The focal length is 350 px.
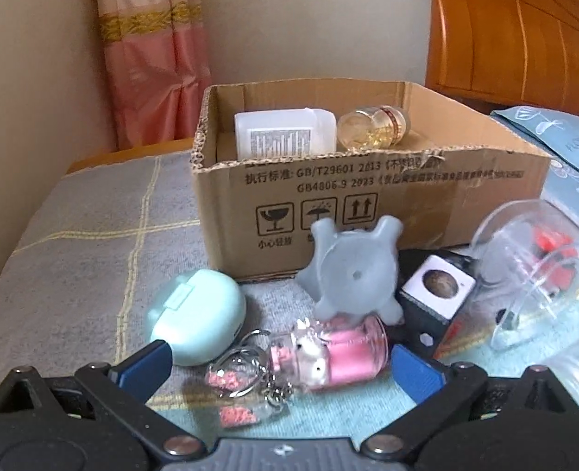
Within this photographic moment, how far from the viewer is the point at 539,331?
0.17 metres

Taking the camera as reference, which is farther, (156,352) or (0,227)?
(0,227)

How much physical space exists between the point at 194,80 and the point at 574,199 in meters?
0.86

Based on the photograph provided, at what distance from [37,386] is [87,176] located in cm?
32.8

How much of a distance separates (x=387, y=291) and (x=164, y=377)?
0.09m

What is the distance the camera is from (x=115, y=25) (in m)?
0.54

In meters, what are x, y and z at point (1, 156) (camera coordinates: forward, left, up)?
(0.292, 0.336, 0.101)

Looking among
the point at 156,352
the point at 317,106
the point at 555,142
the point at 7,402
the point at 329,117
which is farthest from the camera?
the point at 555,142

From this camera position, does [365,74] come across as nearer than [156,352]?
No

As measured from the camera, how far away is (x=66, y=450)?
46 mm

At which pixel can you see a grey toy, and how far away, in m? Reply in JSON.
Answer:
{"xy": [355, 275], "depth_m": 0.132}

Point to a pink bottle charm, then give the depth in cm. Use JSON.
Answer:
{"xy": [334, 359], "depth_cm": 13.9}

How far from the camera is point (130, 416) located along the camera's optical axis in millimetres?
65

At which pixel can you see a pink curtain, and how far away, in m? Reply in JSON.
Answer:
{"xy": [153, 53], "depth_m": 0.598}

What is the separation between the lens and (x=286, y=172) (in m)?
0.17

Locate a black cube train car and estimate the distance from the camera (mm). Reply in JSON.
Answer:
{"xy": [436, 294], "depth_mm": 134}

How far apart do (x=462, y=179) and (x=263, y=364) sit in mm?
157

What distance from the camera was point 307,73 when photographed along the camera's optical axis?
3.298 feet

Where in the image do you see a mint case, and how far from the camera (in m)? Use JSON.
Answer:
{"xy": [195, 321], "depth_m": 0.156}

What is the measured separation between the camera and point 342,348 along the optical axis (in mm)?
140

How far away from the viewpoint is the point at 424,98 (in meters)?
0.36

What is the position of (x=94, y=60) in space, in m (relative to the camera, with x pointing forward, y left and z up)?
(0.581, 0.410, 0.384)
